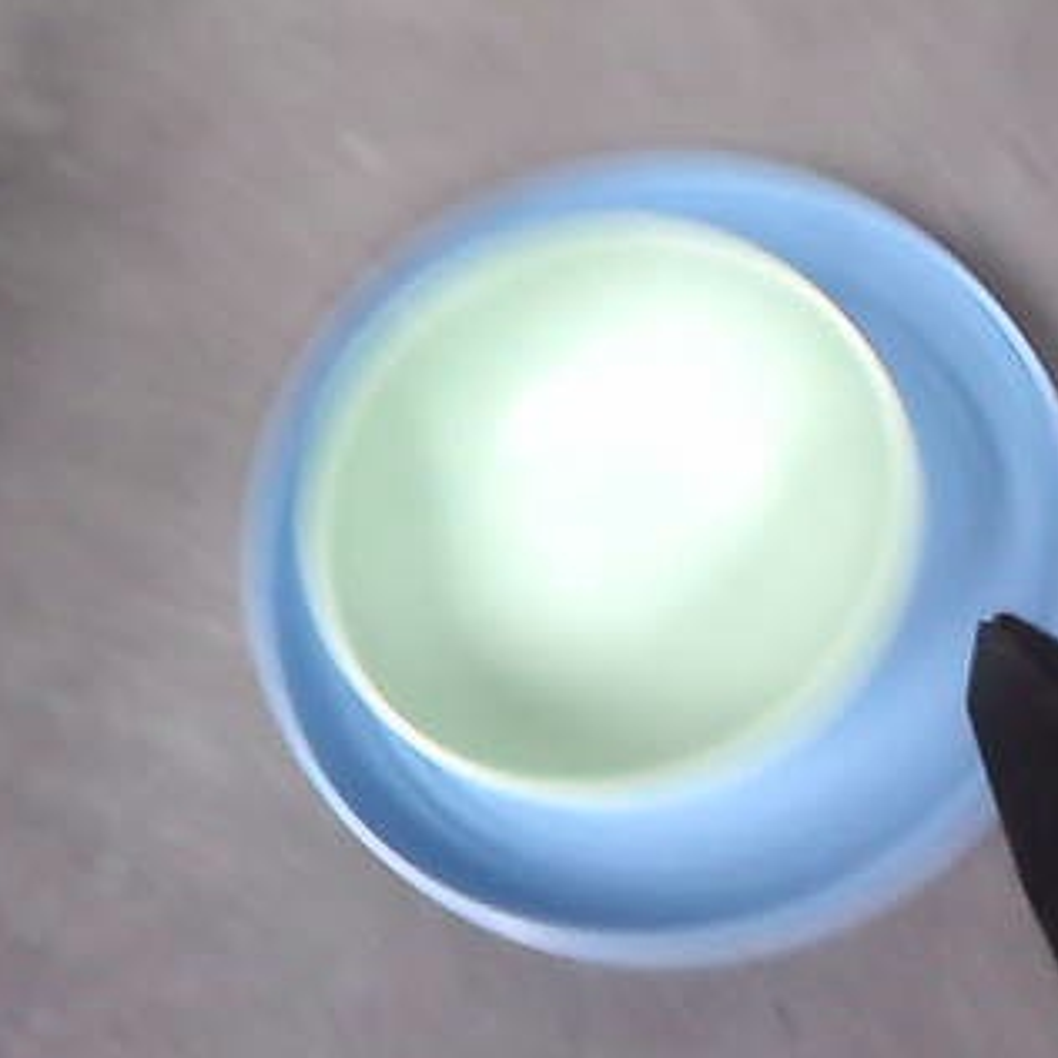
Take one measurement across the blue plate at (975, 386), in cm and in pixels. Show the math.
True size: about 20.0 cm
Edge pixels: (465, 919), (859, 196)
Apparent size = sqrt((859 - 465)^2 + (919 - 196)^2) = 823 px
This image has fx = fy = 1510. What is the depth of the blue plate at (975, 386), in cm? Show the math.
Depth = focal length * true size / apparent size = 1510 * 20.0 / 823 = 36.7 cm
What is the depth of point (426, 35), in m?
0.478
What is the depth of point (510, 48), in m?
0.466
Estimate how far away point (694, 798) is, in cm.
35.7
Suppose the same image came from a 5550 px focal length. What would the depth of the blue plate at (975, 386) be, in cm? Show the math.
Depth = focal length * true size / apparent size = 5550 * 20.0 / 823 = 134.9 cm
